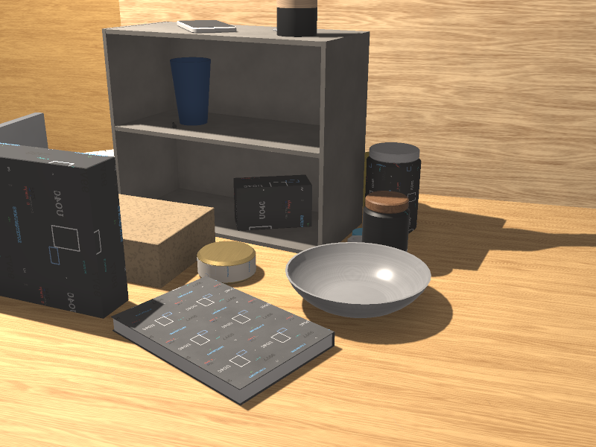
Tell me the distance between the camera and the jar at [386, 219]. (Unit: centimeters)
96.0 cm

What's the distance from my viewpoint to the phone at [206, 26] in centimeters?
104.3 cm

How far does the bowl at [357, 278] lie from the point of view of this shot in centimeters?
95.6 cm

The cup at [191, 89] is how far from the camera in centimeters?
111.9 cm

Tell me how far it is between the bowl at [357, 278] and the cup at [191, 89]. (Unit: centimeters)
43.2 cm

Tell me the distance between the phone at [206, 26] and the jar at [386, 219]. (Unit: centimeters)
41.1 cm

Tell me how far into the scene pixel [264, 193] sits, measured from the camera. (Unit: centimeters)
110.8 cm

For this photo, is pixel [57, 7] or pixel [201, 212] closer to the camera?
pixel [201, 212]

